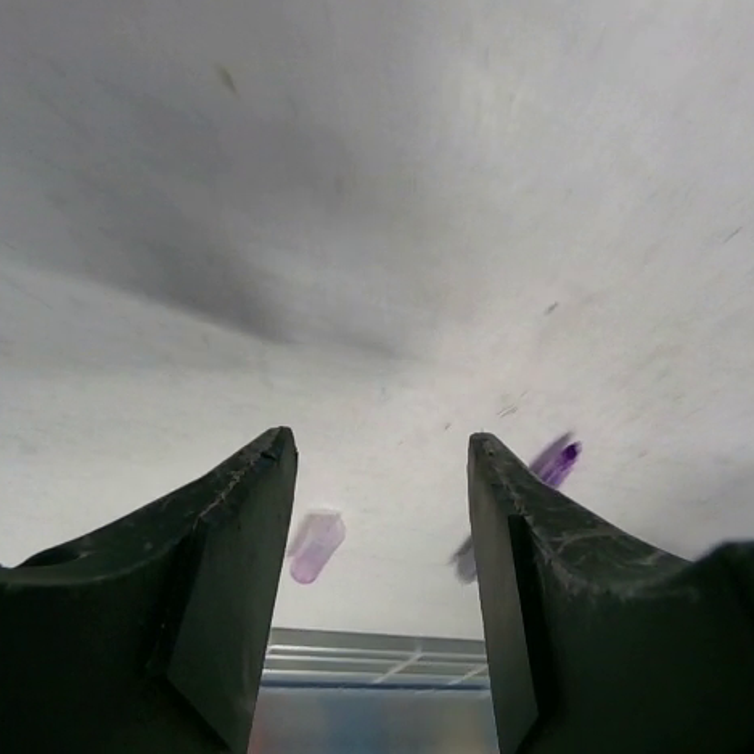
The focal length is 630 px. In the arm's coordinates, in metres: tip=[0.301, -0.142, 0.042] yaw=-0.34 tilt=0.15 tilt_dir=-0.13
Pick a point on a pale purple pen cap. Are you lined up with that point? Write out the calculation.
Pale purple pen cap: pixel (561, 455)
Going straight down, the gripper lands at: (365, 355)
Error right in the picture: about 0.066 m
Error up in the picture: about -0.063 m
Picture right, in the arm's axes = (cos(yaw), sin(yaw)) = (cos(-0.34), sin(-0.34)) = (0.943, -0.333)
Picture up, in the arm's axes = (-sin(yaw), cos(yaw)) = (0.333, 0.943)
Move = error right * picture right + error up * picture up = 0.066 * (0.943, -0.333) + (-0.063) * (0.333, 0.943) = (0.041, -0.081) m
Goal = tip + move = (0.301, -0.142) + (0.041, -0.081) = (0.342, -0.223) m
Distance to move = sqrt(0.041^2 + (-0.081)^2) = 0.091 m
Lined up (within 0.02 m)? 0.091 >= 0.02, so no
